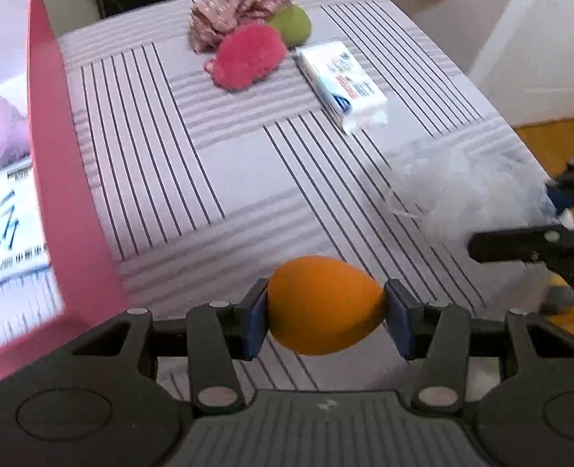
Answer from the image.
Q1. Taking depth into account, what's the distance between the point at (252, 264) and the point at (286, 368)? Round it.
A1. about 7 cm

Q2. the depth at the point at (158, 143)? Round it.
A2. about 26 cm

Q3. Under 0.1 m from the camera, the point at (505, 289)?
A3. nope

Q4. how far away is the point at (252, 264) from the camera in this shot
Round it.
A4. about 23 cm

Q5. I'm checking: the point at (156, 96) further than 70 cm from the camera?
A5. nope

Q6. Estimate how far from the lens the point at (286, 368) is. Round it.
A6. about 21 cm

